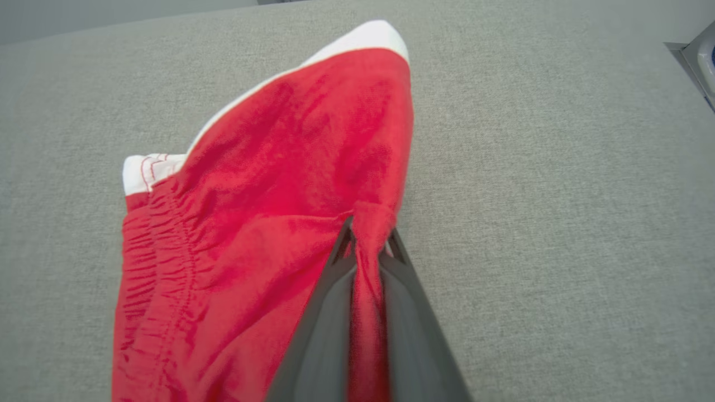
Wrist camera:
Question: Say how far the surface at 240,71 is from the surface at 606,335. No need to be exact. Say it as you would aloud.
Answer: twenty-nine centimetres

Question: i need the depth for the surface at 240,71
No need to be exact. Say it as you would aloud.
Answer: twenty-one centimetres

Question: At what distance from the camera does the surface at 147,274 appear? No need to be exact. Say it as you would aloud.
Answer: fourteen centimetres

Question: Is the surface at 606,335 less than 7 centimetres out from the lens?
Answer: nope

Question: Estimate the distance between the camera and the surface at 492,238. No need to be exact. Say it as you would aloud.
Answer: sixteen centimetres

